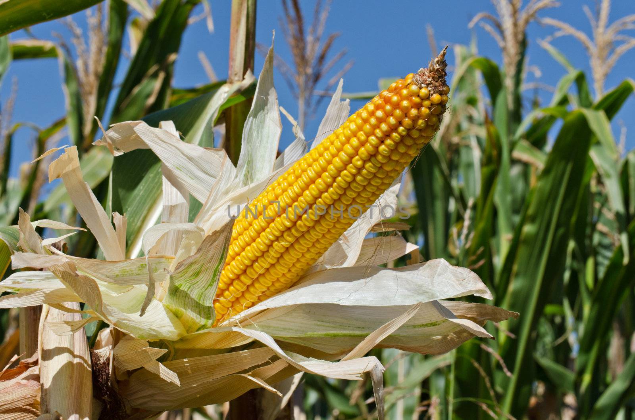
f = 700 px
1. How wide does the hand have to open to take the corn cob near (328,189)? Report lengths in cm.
4.4
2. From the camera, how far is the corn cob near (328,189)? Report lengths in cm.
37.1
